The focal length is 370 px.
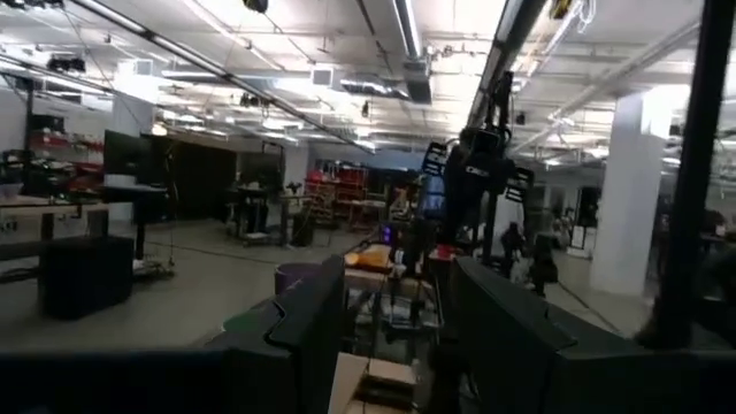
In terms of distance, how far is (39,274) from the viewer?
106.53 inches

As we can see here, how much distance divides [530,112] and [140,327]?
4.775 meters

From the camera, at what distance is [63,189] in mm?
3152

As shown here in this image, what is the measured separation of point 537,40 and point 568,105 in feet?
4.355

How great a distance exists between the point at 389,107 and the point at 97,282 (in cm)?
383.7

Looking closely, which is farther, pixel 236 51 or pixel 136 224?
pixel 236 51

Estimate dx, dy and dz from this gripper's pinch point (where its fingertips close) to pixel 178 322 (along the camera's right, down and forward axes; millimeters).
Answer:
(-1520, 866, 2802)

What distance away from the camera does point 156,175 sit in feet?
12.505

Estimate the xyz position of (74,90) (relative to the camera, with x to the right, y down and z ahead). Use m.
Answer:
(-3.873, -1.566, 4.811)

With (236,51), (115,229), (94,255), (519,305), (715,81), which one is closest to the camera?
(519,305)

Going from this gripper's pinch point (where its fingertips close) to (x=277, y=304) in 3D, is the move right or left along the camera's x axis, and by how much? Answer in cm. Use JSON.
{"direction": "left", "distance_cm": 2.8}

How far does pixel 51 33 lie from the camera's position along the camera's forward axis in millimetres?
4460

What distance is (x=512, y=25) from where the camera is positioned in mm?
2102

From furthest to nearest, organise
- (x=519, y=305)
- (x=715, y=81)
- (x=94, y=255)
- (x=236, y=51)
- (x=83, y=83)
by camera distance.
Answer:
(x=83, y=83)
(x=236, y=51)
(x=94, y=255)
(x=715, y=81)
(x=519, y=305)

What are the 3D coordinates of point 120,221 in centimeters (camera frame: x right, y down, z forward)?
(-239.4, 10.8, 352.9)

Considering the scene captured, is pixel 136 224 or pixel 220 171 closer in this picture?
pixel 136 224

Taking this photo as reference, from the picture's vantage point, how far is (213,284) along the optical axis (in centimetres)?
378.8

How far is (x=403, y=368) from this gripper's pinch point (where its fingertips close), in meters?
0.819

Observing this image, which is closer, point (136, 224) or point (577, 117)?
point (136, 224)

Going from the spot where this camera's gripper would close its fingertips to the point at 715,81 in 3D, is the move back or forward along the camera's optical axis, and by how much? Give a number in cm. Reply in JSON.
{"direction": "forward", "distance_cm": 46.7}

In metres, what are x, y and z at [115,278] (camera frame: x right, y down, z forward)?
(-2.072, 0.559, 2.997)

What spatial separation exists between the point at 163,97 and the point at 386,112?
3.047 m

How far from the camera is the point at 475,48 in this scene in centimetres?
363.3

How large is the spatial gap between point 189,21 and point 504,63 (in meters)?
3.249

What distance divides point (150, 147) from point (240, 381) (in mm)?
4378

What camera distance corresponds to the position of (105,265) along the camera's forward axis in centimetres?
288.8

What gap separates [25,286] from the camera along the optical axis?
313.3cm
